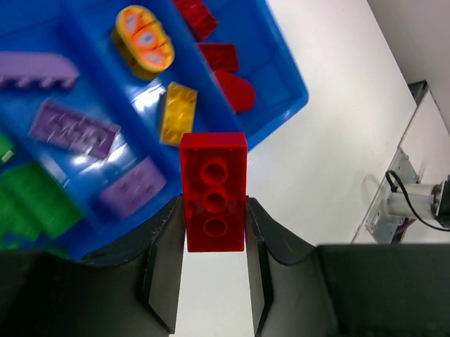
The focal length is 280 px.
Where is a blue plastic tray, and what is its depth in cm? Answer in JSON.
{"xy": [72, 28], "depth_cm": 23.8}
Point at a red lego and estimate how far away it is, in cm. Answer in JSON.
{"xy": [213, 158], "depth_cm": 13.0}
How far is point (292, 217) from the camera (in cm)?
40.7
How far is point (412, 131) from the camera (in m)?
0.602
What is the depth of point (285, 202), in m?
0.401
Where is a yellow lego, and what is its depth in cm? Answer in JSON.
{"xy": [178, 112], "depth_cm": 29.3}
